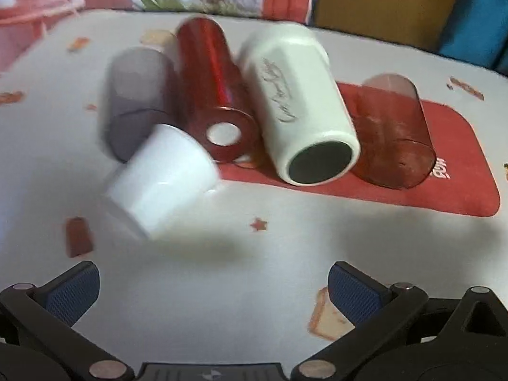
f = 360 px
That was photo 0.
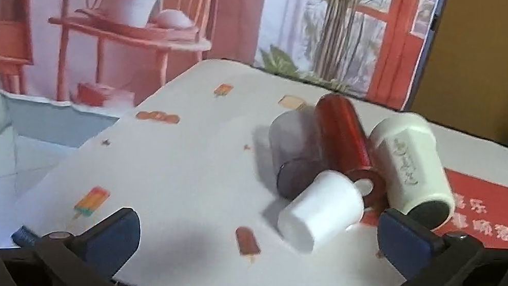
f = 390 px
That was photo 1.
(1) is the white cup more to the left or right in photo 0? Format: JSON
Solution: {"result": "left"}
